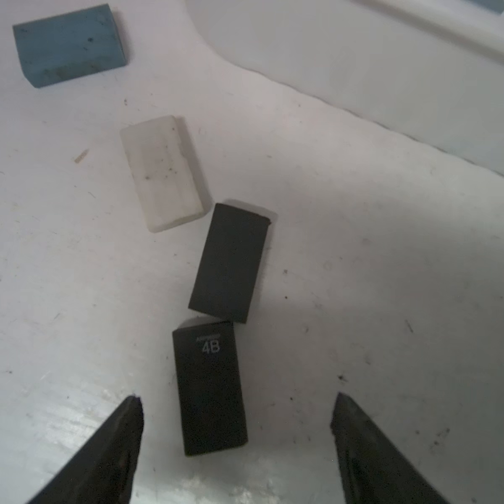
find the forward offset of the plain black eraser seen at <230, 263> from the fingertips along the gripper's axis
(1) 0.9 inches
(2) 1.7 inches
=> 2
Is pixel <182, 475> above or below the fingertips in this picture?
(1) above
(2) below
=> 2
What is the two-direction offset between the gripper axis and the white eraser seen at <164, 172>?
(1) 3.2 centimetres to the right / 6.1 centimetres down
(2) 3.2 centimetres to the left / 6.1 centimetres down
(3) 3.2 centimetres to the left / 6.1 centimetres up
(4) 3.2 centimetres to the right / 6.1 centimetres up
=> 3
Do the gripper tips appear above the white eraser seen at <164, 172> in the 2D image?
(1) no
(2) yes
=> 1
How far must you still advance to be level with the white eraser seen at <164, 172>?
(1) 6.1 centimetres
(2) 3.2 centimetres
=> 1
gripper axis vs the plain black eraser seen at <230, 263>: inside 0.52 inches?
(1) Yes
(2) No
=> 2
